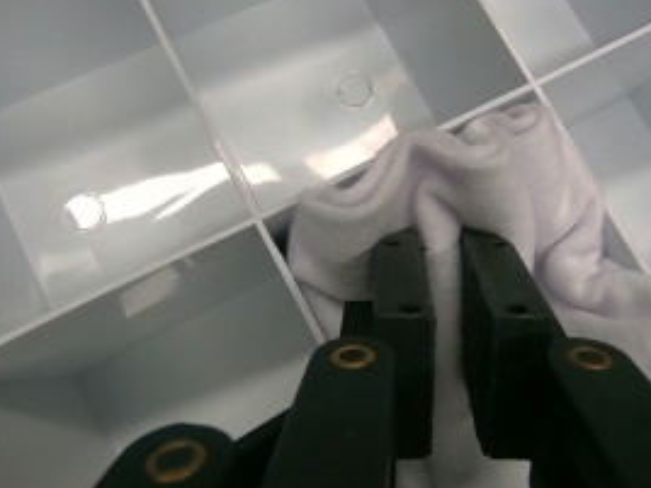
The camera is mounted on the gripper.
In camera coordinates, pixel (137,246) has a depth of 0.228 m.
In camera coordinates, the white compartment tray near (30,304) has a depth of 0.213 m.
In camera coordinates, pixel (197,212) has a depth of 0.232 m.
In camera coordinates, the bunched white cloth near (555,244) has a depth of 0.134 m.
